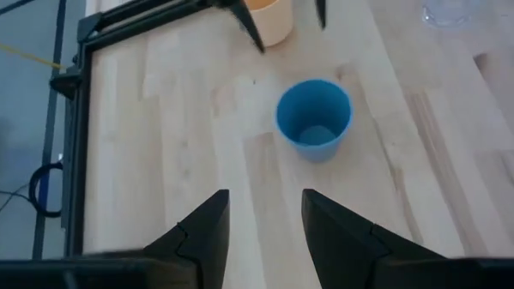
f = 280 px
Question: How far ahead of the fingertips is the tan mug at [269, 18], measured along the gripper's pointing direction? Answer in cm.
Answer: In the pointing direction, the distance still to close between the jaws and the tan mug at [269, 18] is 34.6cm.

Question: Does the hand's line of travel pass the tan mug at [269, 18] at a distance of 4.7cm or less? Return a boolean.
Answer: false

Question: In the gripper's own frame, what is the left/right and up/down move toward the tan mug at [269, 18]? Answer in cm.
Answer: To center the tan mug at [269, 18] on the tool axis, the gripper moves 2.8cm to the right and 10.4cm up.

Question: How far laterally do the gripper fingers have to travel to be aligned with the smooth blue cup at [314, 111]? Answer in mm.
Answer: In the left-right direction, the smooth blue cup at [314, 111] is displaced from the claw by 84mm to the right.

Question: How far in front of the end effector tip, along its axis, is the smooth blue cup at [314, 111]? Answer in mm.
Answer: Projected onto the approach axis, the distance from the fingertips to the smooth blue cup at [314, 111] comes to 263mm.

